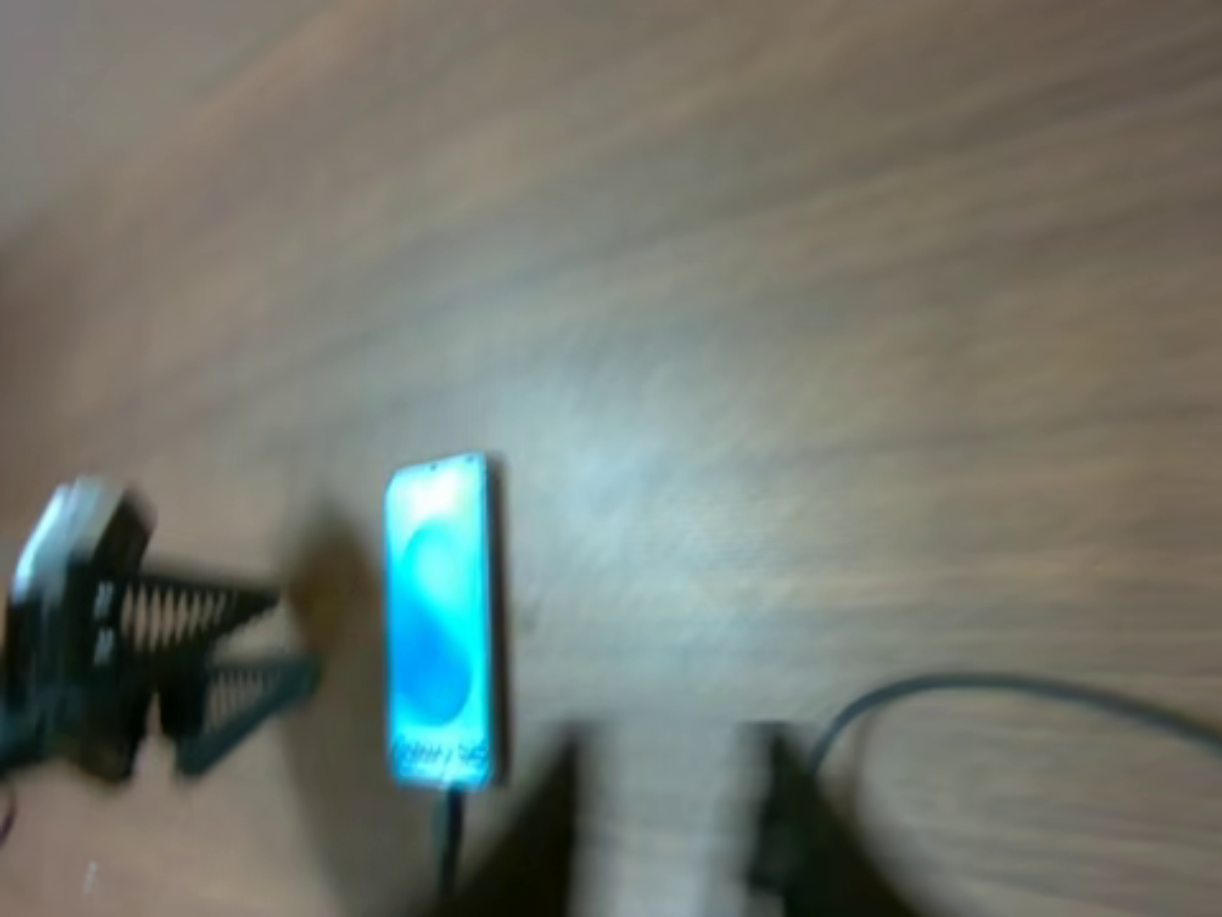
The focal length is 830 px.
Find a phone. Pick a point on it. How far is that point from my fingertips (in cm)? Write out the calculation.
Where the fingertips would meet: at (677, 759), depth ≈ 9.5 cm
Phone: at (441, 492), depth ≈ 38.7 cm
Forward = object depth - fingertip depth = 38.7 - 9.5 = 29.2 cm
Right of the fingertips ≈ -11.1 cm
Down from the fingertips ≈ -1.8 cm
Straight-line distance = √(forward² + right² + down²) = √(29.2² + (-11.1)² + (-1.8)²) = 31.3 cm
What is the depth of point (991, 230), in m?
0.27
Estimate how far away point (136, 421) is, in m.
0.58
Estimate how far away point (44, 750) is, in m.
0.33
